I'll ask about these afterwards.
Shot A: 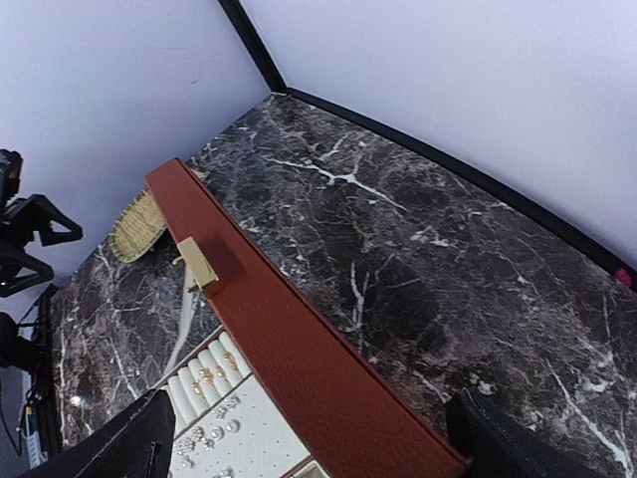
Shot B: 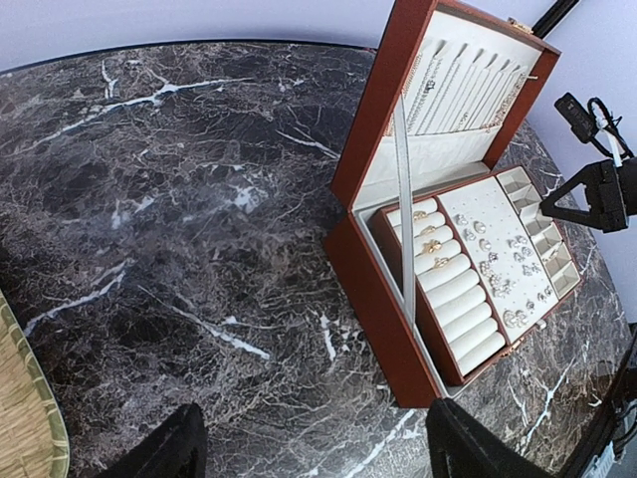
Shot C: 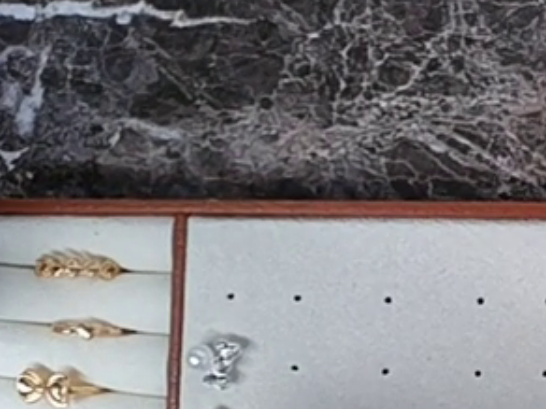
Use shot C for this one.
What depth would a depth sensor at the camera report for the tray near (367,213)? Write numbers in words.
One hundred thirty millimetres.
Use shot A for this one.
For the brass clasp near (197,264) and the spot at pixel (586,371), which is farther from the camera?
The spot at pixel (586,371).
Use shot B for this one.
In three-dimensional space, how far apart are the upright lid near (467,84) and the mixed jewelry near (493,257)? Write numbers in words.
One hundred fifty-five millimetres.
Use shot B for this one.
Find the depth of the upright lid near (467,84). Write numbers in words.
Two hundred forty-seven millimetres.
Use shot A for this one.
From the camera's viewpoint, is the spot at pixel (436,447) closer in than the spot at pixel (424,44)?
Yes.
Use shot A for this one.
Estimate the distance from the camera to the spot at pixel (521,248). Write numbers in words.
Three hundred four millimetres.
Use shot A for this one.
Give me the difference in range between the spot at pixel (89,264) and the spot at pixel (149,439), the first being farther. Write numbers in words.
Five hundred forty-three millimetres.
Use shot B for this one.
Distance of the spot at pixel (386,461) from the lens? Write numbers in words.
Two hundred forty-eight millimetres.
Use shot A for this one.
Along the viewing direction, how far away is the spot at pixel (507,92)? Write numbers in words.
Two hundred seventy-two millimetres.
